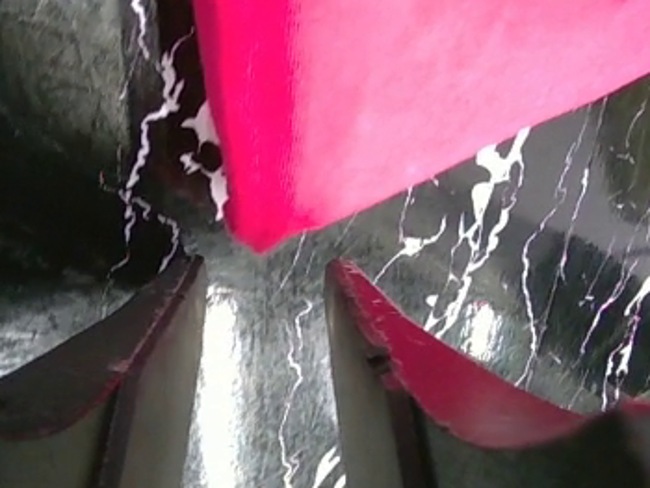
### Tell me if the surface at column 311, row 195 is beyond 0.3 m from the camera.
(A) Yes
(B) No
B

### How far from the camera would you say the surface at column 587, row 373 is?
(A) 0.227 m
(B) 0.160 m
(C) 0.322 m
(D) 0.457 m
C

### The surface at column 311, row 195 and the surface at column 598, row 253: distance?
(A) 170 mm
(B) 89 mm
A

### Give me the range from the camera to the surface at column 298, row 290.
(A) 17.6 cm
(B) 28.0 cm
A

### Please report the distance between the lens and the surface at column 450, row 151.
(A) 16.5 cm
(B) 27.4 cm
A

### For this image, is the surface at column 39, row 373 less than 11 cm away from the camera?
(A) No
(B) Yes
B

